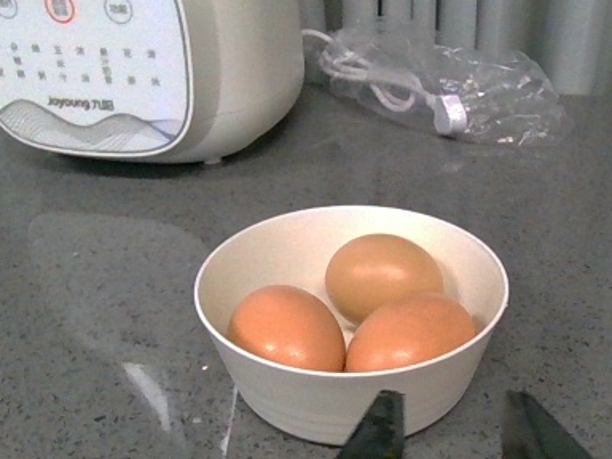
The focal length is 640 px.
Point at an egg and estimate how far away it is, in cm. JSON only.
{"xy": [279, 322], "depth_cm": 22.8}
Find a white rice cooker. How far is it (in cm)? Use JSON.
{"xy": [126, 3], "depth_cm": 36.3}
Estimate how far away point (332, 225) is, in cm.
29.3
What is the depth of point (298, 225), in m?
0.288
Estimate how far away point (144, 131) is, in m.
0.402
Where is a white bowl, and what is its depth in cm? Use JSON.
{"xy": [286, 249], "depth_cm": 28.6}
